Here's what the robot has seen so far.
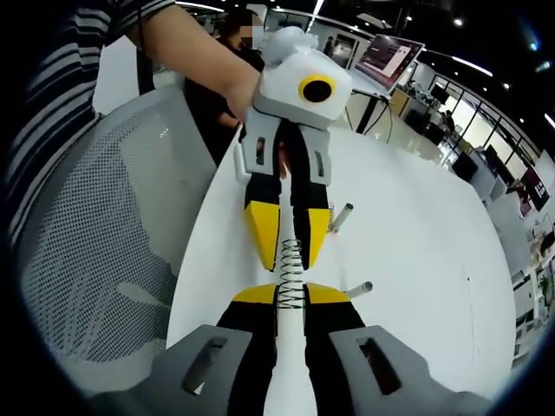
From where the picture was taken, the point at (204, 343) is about 0.05 m away.
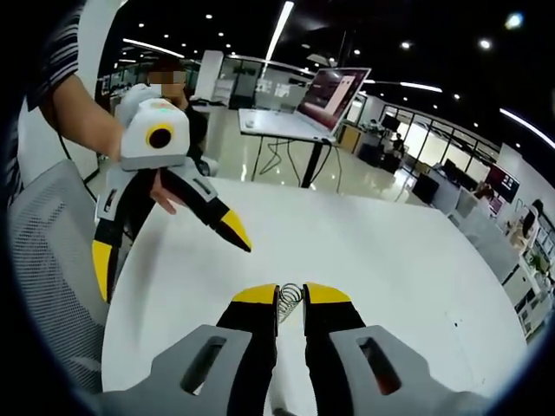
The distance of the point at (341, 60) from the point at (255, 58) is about 5.19 m.
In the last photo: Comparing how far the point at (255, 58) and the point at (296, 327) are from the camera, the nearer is the point at (296, 327).
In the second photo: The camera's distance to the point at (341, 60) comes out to 0.52 m.
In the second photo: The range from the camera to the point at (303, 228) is 0.37 m.
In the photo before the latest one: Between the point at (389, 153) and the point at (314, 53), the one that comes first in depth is the point at (314, 53).
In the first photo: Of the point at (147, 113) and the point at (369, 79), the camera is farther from the point at (369, 79).
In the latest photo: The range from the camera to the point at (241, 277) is 0.24 m.
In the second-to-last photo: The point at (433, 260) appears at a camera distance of 0.27 m.
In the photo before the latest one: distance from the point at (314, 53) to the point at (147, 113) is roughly 0.20 m
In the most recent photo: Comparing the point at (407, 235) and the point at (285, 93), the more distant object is the point at (285, 93).
